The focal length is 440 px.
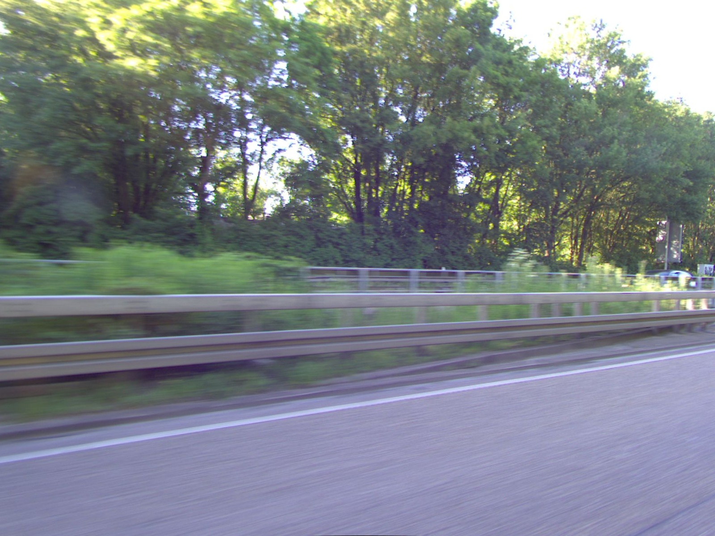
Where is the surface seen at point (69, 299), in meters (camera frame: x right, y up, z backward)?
(-2.84, -0.30, -4.42)

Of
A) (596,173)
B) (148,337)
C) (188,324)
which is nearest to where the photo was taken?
(148,337)

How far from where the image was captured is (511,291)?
9022 millimetres

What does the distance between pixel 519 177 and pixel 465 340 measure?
2552cm

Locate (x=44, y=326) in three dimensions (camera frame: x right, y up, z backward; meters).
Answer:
(-3.16, -0.57, -4.52)

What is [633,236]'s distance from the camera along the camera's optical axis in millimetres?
50182

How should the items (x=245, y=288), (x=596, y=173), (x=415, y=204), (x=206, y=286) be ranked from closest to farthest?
(x=206, y=286) → (x=245, y=288) → (x=415, y=204) → (x=596, y=173)

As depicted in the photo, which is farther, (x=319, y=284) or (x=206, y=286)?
(x=319, y=284)

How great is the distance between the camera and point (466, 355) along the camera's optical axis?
6.71m

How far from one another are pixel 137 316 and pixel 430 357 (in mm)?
3992

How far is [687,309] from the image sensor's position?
10.3 m

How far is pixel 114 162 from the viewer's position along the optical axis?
23275 millimetres

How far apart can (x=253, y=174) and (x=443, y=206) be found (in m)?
12.1

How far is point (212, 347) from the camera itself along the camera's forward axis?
5030mm

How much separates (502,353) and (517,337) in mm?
1092

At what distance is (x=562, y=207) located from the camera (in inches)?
1586

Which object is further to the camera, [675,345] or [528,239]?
[528,239]

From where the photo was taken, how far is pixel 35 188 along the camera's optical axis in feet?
64.5

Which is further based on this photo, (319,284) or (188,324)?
(319,284)

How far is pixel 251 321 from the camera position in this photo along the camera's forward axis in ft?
18.3

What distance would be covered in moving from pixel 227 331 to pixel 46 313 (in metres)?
2.18

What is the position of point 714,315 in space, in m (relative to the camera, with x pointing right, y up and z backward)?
(9.16, -1.17, -11.05)

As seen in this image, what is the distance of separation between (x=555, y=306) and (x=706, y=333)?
5081mm
